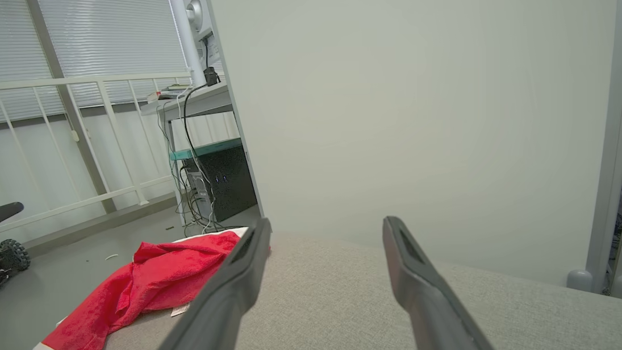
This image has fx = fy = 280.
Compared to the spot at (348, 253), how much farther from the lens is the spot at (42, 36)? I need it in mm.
About 1165 millimetres
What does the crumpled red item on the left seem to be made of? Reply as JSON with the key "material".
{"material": "fabric"}
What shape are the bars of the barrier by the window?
Long, thin and straight
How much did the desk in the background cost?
Can't tell from a photo
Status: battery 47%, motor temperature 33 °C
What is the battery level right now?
The battery is at 47%.
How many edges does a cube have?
Twelve edges
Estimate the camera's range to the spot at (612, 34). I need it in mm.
About 379 millimetres
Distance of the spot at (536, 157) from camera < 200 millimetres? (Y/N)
N
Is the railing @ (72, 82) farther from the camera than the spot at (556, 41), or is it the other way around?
The railing @ (72, 82)
